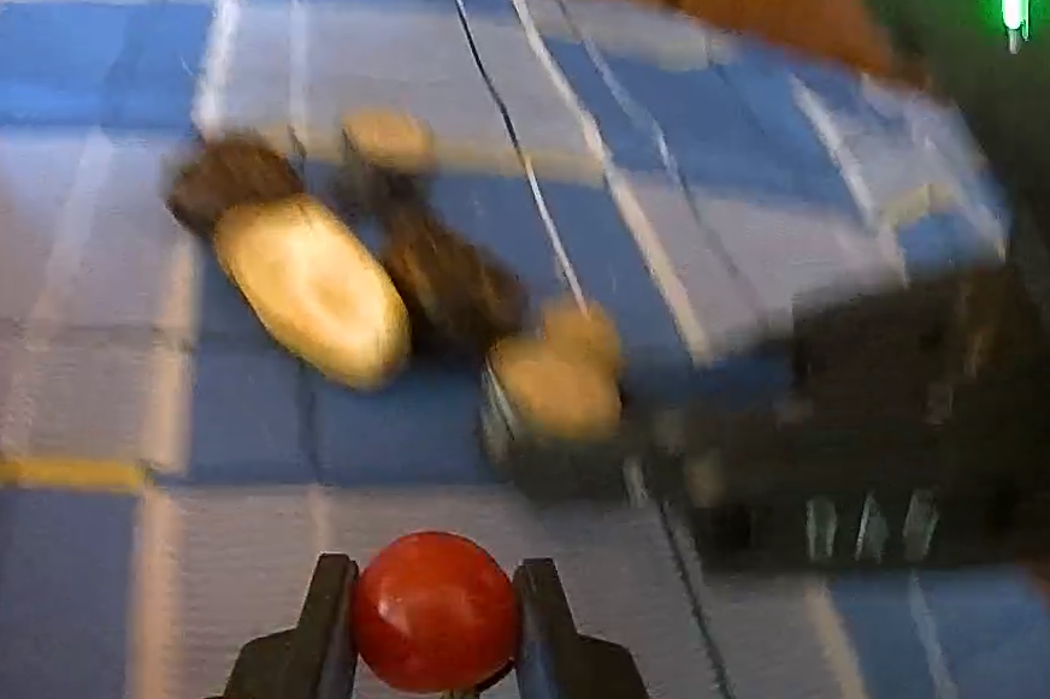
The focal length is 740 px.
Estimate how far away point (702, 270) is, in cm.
27.5
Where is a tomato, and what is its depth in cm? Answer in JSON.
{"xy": [435, 611], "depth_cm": 10.3}
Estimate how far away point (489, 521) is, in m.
0.181
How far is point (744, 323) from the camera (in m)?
0.258
